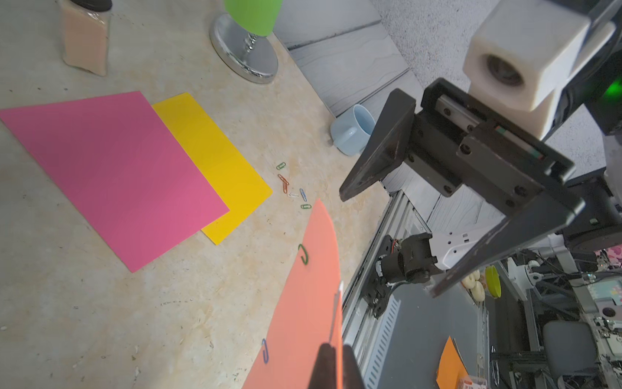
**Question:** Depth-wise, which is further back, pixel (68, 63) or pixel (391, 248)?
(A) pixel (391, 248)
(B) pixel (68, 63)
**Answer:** A

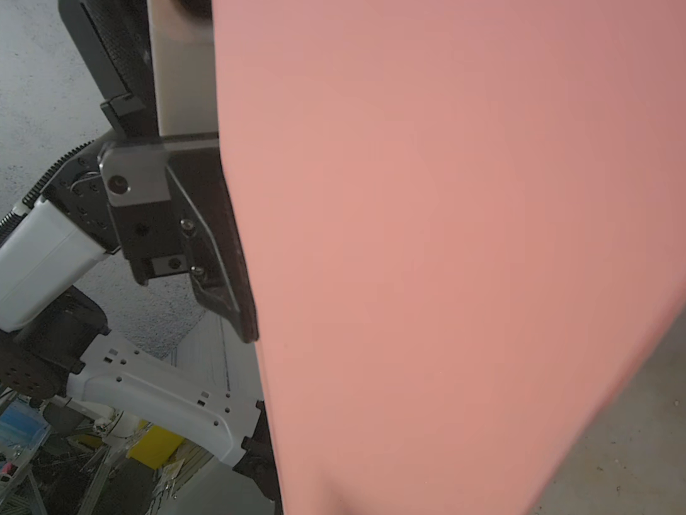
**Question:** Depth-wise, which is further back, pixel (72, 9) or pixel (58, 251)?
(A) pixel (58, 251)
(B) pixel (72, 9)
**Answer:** A

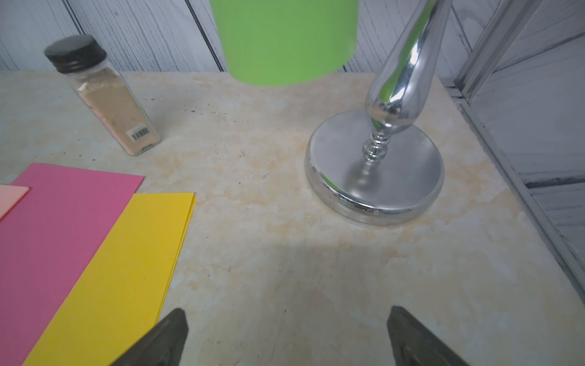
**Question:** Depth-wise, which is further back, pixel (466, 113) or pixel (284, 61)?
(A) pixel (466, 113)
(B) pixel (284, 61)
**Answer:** A

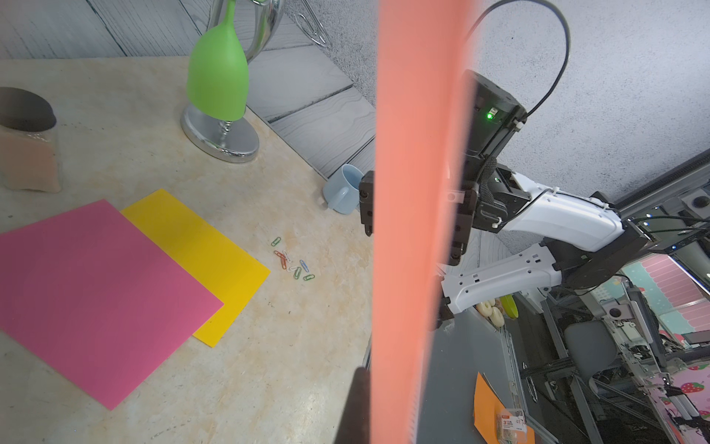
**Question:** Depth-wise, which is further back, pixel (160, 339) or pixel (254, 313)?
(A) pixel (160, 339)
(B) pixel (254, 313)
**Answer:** B

